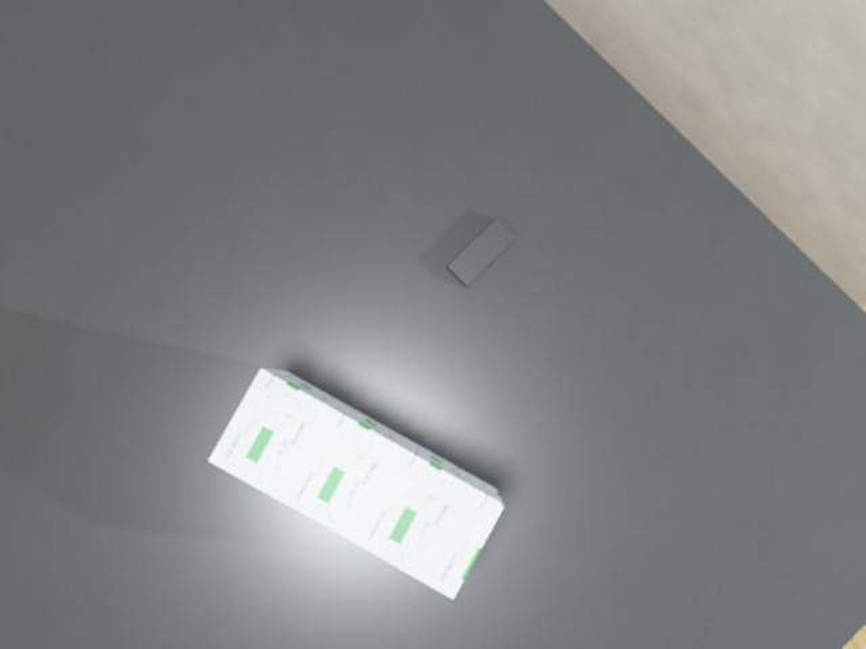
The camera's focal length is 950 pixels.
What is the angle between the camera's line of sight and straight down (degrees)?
4 degrees

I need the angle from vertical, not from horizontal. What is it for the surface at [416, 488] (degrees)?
90 degrees

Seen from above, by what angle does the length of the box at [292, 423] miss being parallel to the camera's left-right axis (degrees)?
29 degrees

